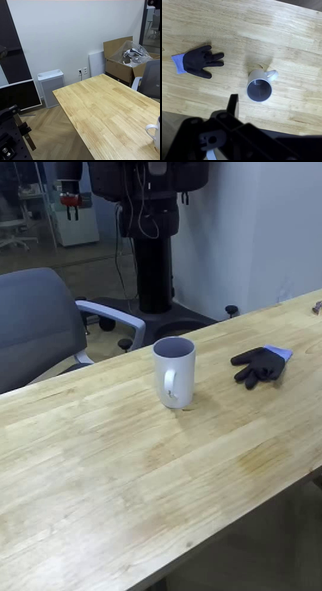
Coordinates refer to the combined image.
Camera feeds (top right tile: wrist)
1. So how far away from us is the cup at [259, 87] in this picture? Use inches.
24.3 in
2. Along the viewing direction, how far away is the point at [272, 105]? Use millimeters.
681 mm
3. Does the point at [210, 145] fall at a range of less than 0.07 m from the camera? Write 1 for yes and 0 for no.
0
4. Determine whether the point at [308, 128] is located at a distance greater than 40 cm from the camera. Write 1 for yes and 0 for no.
1
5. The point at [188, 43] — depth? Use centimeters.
61.0 cm
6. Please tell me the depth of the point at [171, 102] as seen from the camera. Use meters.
0.702 m
